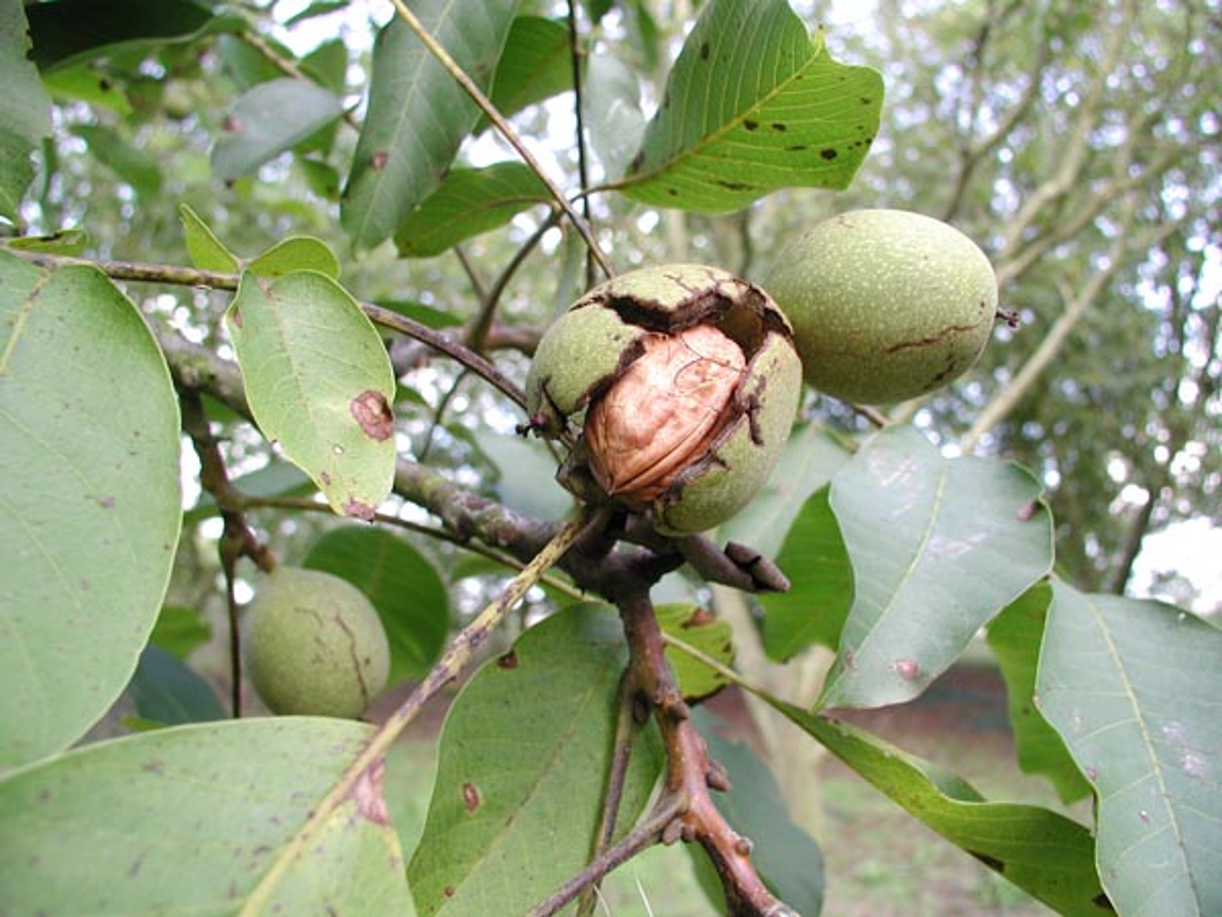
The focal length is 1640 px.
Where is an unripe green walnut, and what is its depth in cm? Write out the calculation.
Location: (669, 392)
Opposite edges: (526, 394), (799, 392)
Size in the image = sqrt((799 - 526)^2 + (394 - 392)^2) = 273 px
Physical size ≈ 4.7 cm
Depth = focal length * physical size / size in the image = 1640 * 4.7 / 273 = 28.2 cm
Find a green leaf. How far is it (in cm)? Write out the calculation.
Location: (927, 561)
Opposite edges: (864, 706), (972, 459)
Size in the image = sqrt((972 - 864)^2 + (706 - 459)^2) = 270 px
Physical size ≈ 5.1 cm
Depth = focal length * physical size / size in the image = 1640 * 5.1 / 270 = 31.0 cm
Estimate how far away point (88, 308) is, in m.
0.26
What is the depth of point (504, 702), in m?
0.31
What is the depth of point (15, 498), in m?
0.24
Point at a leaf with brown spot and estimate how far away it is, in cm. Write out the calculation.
Location: (318, 384)
Opposite edges: (271, 278), (373, 512)
Size in the image = sqrt((373 - 271)^2 + (512 - 278)^2) = 255 px
Physical size ≈ 4.4 cm
Depth = focal length * physical size / size in the image = 1640 * 4.4 / 255 = 28.3 cm
